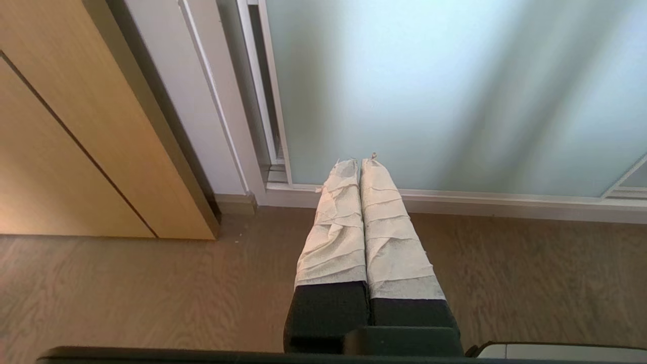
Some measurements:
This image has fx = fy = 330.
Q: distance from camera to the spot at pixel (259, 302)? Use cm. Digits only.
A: 73.4
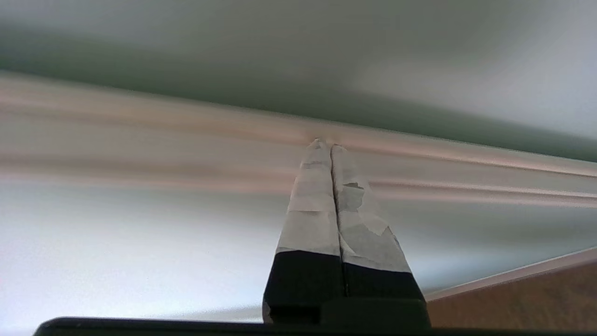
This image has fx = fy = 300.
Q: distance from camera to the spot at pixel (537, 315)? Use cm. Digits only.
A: 53.8
